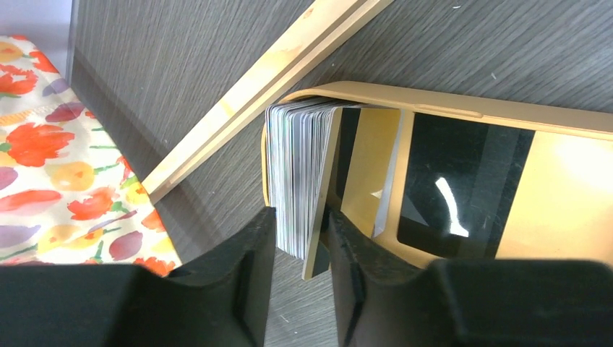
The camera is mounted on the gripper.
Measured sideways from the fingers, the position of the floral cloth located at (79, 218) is 0.184 m to the left.
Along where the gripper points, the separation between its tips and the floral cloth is 0.054 m.
